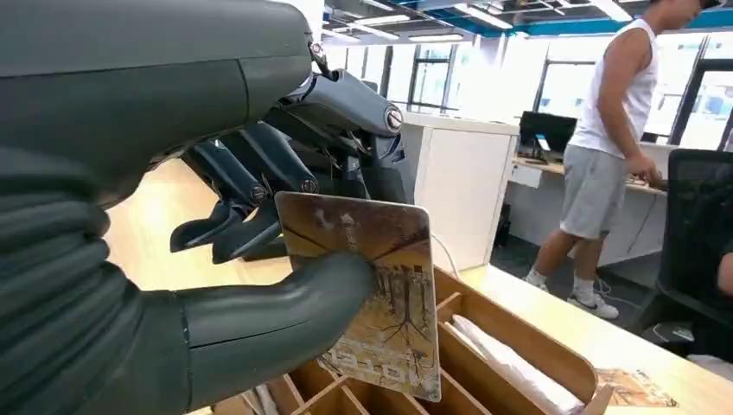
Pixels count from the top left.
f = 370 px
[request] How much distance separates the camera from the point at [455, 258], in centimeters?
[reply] Maybe 57.3 cm.
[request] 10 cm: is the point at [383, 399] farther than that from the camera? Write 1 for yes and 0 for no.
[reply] 1
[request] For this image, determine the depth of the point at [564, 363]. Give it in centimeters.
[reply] Somewhere near 20.1 cm.
